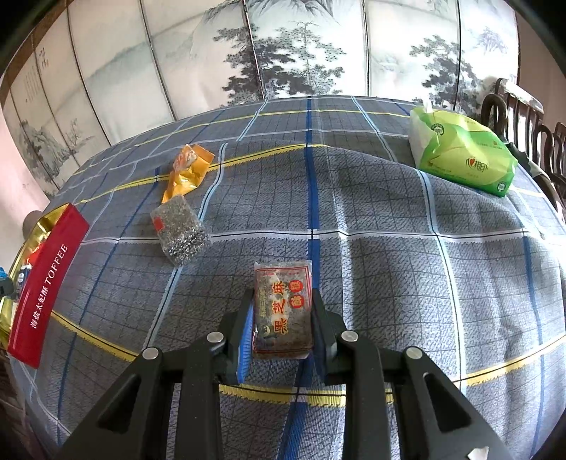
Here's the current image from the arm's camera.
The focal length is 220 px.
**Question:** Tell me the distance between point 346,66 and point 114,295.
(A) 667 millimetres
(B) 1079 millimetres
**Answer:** B

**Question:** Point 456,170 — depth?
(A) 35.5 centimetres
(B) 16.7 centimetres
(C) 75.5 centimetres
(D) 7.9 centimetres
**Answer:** B

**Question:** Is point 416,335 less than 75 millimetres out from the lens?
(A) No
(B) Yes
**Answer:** A

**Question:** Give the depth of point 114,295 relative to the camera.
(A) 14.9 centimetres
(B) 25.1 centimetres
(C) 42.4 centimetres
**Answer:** A

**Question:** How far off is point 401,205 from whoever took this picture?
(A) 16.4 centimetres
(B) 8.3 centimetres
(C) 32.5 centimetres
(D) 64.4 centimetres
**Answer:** A

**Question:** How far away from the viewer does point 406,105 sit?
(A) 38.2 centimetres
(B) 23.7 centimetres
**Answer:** A

